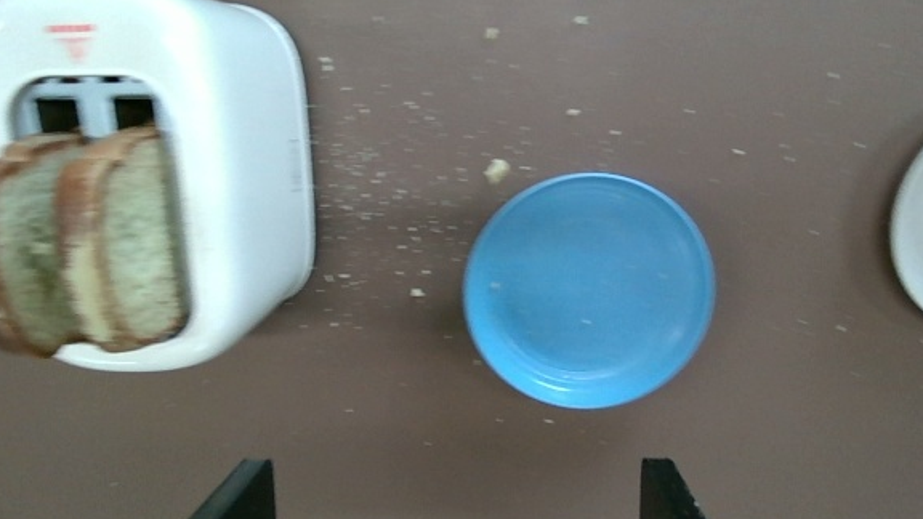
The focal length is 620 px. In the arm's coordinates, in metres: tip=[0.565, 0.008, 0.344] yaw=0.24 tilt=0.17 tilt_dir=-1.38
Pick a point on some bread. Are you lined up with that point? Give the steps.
Bread: at (24, 303)
Where the gripper would land: (489, 205)
Error right in the image ≈ -0.219 m
Error up in the image ≈ -0.001 m
Image right, in the arm's axes = (cos(yaw), sin(yaw)) = (cos(0.24), sin(0.24)) = (0.971, 0.238)
Image up, in the arm's axes = (-sin(yaw), cos(yaw)) = (-0.238, 0.971)
Move = error right × image right + error up × image up = -0.219 × (0.971, 0.238) + (-0.001) × (-0.238, 0.971) = (-0.212, -0.053) m
Goal = tip + move = (0.565, 0.008) + (-0.212, -0.053) = (0.353, -0.045) m
Length of the move = √((-0.212)² + (-0.053)²) = 0.219 m
Lined up (within 0.02 m)? 0.219 ≥ 0.02, so no
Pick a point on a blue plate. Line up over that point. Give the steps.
Blue plate: at (592, 271)
Where the gripper would land: (489, 205)
Error right in the image ≈ 0.083 m
Error up in the image ≈ -0.055 m
Image right, in the arm's axes = (cos(yaw), sin(yaw)) = (cos(0.24), sin(0.24)) = (0.971, 0.238)
Image up, in the arm's axes = (-sin(yaw), cos(yaw)) = (-0.238, 0.971)
Move = error right × image right + error up × image up = 0.083 × (0.971, 0.238) + (-0.055) × (-0.238, 0.971) = (0.094, -0.034) m
Goal = tip + move = (0.565, 0.008) + (0.094, -0.034) = (0.659, -0.026) m
Length of the move = √(0.094² + (-0.034)²) = 0.100 m
Already lined up (within 0.02 m)? 0.100 ≥ 0.02, so no
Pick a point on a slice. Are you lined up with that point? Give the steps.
Slice: at (120, 250)
Where the gripper would land: (489, 205)
Error right in the image ≈ -0.177 m
Error up in the image ≈ 0.022 m, after correcting for the viewing angle (in raw pixels, the point is below the landing spot)
Image right, in the arm's axes = (cos(yaw), sin(yaw)) = (cos(0.24), sin(0.24)) = (0.971, 0.238)
Image up, in the arm's axes = (-sin(yaw), cos(yaw)) = (-0.238, 0.971)
Move = error right × image right + error up × image up = -0.177 × (0.971, 0.238) + 0.022 × (-0.238, 0.971) = (-0.177, -0.021) m
Goal = tip + move = (0.565, 0.008) + (-0.177, -0.021) = (0.388, -0.013) m
Length of the move = √((-0.177)² + (-0.021)²) = 0.178 m
Lined up (within 0.02 m)? 0.178 ≥ 0.02, so no
